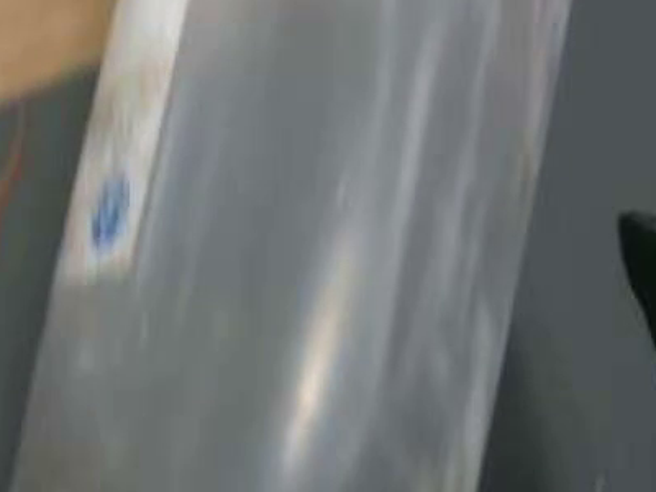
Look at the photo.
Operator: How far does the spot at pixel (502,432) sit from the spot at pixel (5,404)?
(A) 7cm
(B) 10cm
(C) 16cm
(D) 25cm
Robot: (B) 10cm
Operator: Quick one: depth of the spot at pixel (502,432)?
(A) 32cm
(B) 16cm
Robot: (B) 16cm
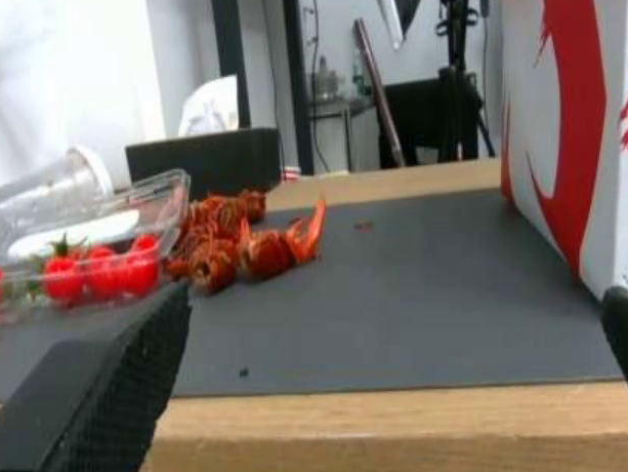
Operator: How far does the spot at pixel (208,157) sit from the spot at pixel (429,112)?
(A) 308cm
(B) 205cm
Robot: (B) 205cm
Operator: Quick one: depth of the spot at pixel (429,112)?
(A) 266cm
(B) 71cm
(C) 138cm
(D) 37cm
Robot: (A) 266cm
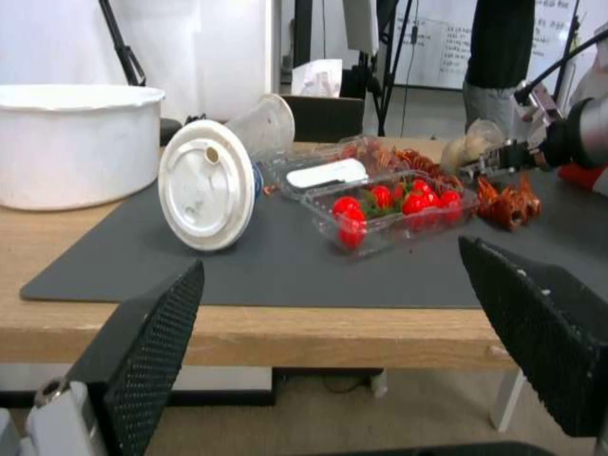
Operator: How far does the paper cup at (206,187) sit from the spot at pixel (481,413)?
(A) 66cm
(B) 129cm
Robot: (B) 129cm
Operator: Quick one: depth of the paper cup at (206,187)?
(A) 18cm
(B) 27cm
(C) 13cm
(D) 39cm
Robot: (B) 27cm
